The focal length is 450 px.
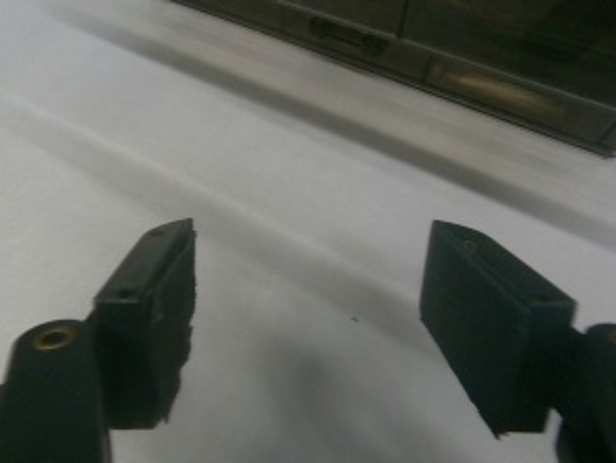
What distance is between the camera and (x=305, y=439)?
126 millimetres

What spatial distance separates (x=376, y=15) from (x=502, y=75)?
2.20 inches

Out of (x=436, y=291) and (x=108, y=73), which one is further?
(x=108, y=73)

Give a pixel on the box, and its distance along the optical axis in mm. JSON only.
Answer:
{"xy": [467, 44], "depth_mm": 181}

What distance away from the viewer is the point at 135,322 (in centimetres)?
6.7

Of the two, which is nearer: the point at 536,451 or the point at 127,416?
the point at 127,416

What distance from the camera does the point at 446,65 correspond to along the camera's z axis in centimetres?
19.3

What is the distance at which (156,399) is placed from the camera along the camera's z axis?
7.1 centimetres

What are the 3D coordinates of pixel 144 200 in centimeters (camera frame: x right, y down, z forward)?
(-6.2, -1.2, 16.6)

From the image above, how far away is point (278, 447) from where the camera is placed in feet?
0.409

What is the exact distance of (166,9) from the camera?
0.233 meters

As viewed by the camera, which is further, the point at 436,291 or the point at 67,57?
the point at 67,57

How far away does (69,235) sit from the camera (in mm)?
156

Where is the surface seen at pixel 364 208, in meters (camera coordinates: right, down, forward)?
(0.020, -0.009, 0.170)

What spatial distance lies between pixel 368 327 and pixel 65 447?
10.9cm

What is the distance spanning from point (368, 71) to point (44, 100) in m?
0.148

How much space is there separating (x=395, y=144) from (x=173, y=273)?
0.132 m

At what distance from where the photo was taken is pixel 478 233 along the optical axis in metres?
0.094
